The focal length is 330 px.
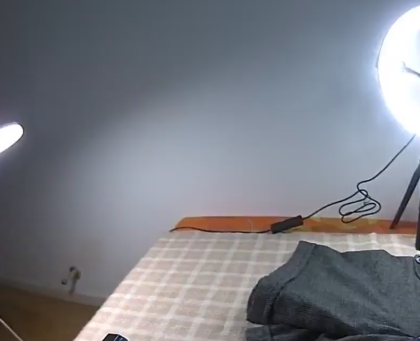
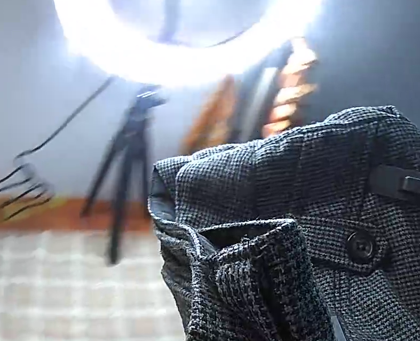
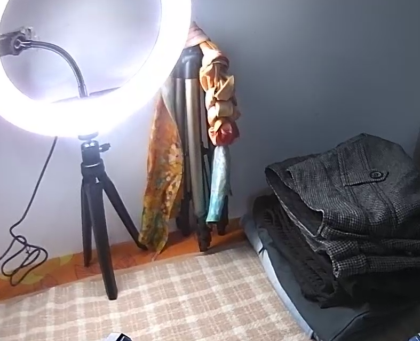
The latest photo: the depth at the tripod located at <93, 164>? 39.8 centimetres
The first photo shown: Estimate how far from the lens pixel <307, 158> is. 64.6 centimetres
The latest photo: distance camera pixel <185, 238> 51.9 centimetres
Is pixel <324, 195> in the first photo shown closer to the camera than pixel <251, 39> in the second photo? no
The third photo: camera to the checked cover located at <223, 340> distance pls 32.5 centimetres
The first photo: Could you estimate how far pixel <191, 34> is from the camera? 65.3 centimetres
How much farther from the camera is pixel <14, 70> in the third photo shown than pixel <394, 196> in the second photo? 19.4 centimetres
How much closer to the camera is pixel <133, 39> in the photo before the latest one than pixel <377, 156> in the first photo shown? 29.7 centimetres
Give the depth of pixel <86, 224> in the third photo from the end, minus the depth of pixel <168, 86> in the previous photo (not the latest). 55.1 centimetres
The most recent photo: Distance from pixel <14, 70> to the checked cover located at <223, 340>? 40.8 centimetres
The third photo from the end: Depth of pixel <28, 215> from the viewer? 98.7 centimetres
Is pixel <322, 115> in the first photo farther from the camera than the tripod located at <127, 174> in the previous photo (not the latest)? yes
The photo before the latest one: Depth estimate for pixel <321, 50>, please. 41.1 centimetres
